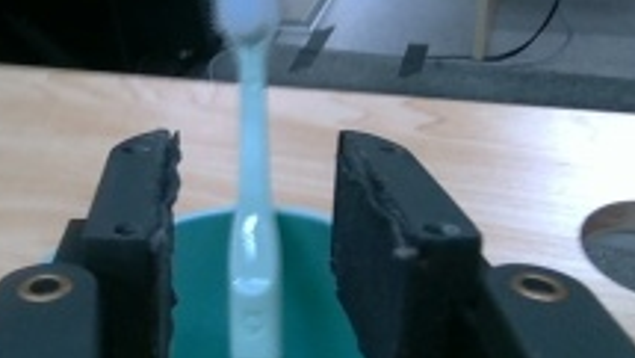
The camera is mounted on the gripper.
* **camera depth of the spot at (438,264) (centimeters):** 7.6
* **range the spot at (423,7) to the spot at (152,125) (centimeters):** 150.9
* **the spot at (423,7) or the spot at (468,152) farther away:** spot at (423,7)
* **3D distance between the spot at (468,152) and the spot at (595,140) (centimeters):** 5.5
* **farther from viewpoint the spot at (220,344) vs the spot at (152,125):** spot at (152,125)
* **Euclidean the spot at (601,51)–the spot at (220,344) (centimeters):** 151.1
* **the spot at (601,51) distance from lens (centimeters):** 151.4
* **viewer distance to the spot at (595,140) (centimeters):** 31.6
